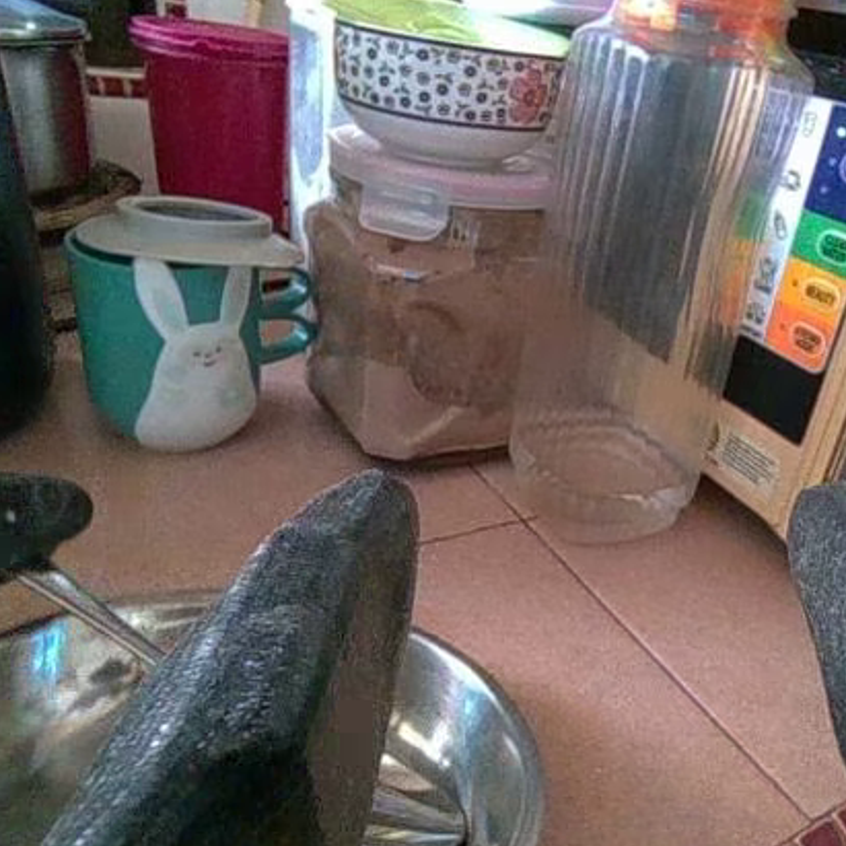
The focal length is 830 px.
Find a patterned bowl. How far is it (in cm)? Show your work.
Location: (439, 99)
Opposite edges: (442, 161), (449, 42)
Apparent size = √((449 − 442)² + (161 − 42)²) = 119 px
Real size ≈ 4.5 cm
Distance = focal length × real size ÷ apparent size = 830 × 4.5 ÷ 119 = 31.4 cm
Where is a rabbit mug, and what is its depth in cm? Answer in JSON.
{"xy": [173, 350], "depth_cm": 35.6}
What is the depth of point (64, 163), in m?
0.515
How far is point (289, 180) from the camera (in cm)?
48.1
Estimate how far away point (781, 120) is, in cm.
30.8
